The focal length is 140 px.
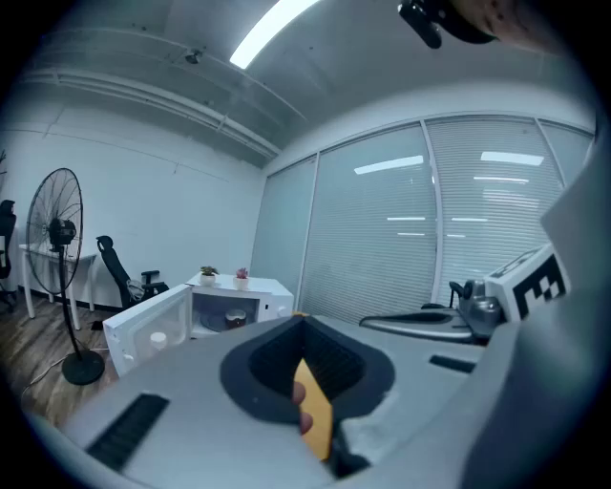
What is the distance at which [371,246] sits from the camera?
1007 millimetres

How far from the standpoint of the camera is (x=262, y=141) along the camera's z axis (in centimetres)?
192.9

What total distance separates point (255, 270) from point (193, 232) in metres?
1.06

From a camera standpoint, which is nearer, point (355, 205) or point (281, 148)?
point (355, 205)

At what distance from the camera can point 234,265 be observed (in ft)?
6.95

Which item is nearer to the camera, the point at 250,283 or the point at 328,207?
the point at 250,283

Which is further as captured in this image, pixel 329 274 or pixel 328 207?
pixel 328 207

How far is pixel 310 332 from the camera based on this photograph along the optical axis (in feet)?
0.31

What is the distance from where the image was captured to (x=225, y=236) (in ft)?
6.70

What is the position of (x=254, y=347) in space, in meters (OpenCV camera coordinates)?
(-0.025, 0.052, 0.061)

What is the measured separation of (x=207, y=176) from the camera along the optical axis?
183.4 cm

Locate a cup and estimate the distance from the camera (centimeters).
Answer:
(234, 320), 54.8 centimeters

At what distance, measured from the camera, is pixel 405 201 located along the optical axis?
87.8 centimetres

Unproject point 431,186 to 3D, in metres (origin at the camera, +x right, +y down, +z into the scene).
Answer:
(0.865, -0.395, 0.757)

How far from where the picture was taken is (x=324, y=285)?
123.2 centimetres

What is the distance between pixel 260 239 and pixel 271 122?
2219 mm

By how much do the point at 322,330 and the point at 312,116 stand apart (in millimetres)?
2684

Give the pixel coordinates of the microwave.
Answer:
(250, 308)

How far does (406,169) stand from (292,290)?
151.6 centimetres
